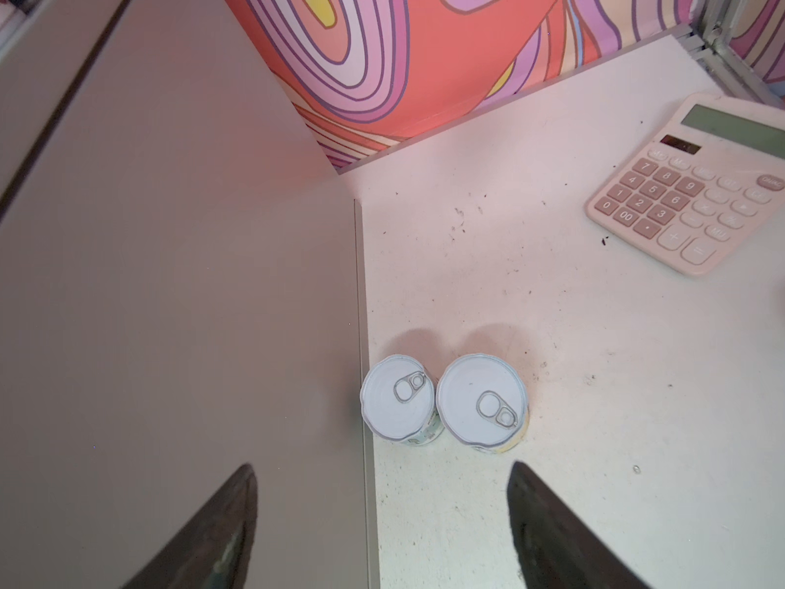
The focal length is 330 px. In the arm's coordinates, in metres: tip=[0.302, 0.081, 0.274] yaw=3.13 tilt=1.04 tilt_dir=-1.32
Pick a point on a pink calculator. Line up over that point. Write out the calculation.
Pink calculator: pixel (710, 183)
Spot straight below the gripper: (489, 490)
Gap right in the picture ≈ 0.246 m
Gap up in the picture ≈ 0.234 m
Picture right, in the arm's axes = (cos(yaw), sin(yaw)) = (cos(3.13), sin(3.13)) = (-1.000, 0.012)
Picture up, in the arm's axes = (-sin(yaw), cos(yaw)) = (-0.012, -1.000)
Move = gap right × picture right + gap up × picture up = 0.246 × (-1.000, 0.012) + 0.234 × (-0.012, -1.000) = (-0.249, -0.231) m
Goal = tip + move = (0.302, 0.081) + (-0.249, -0.231) = (0.053, -0.150) m
Distance to move = √((-0.249)² + (-0.231)²) = 0.340 m
Lined up before the move (within 0.02 m)? 0.340 ≥ 0.02, so no
